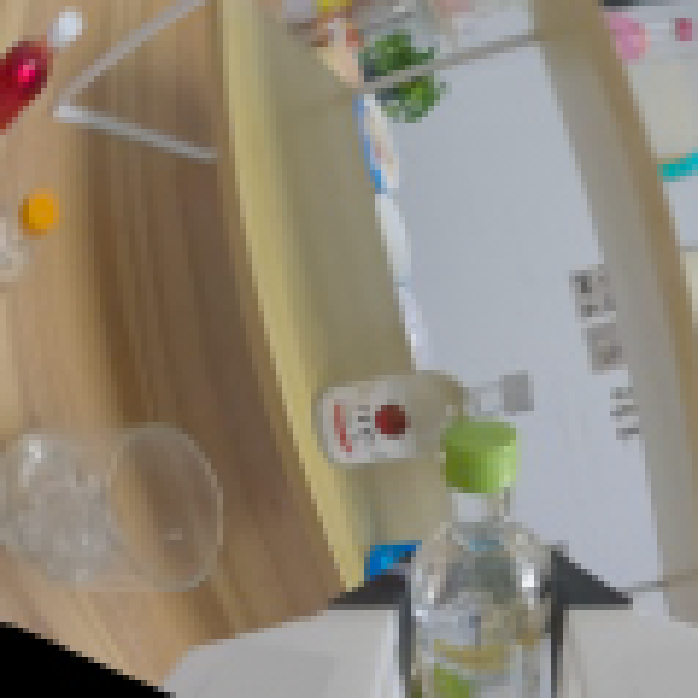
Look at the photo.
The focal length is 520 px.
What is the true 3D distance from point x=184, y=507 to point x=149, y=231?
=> ~24.9 cm
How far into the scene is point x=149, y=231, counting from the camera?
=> ~37.9 cm
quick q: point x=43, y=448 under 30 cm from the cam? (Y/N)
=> Y
